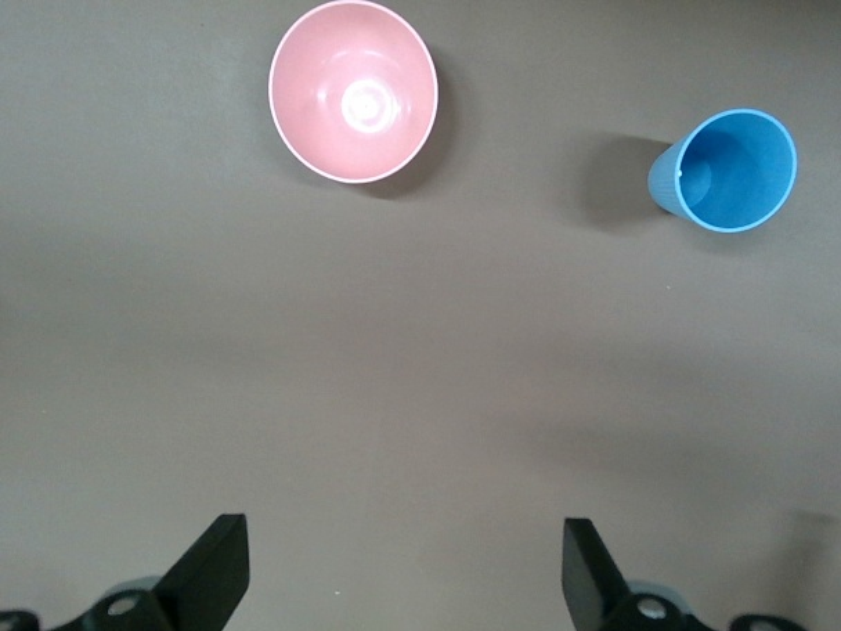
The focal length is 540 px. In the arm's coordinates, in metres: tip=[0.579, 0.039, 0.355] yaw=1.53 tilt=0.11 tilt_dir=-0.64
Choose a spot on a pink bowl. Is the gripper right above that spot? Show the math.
Pink bowl: pixel (352, 86)
Where the gripper would land: (453, 320)
Error right in the image ≈ -0.087 m
Error up in the image ≈ 0.211 m
Image right, in the arm's axes = (cos(yaw), sin(yaw)) = (cos(1.53), sin(1.53)) = (0.041, 0.999)
Image up, in the arm's axes = (-sin(yaw), cos(yaw)) = (-0.999, 0.041)
Move = error right × image right + error up × image up = -0.087 × (0.041, 0.999) + 0.211 × (-0.999, 0.041) = (-0.214, -0.078) m
Target = tip + move = (0.579, 0.039) + (-0.214, -0.078) = (0.365, -0.039) m
Length of the move = √((-0.214)² + (-0.078)²) = 0.228 m
Lined up (within 0.02 m)? 0.228 ≥ 0.02, so no
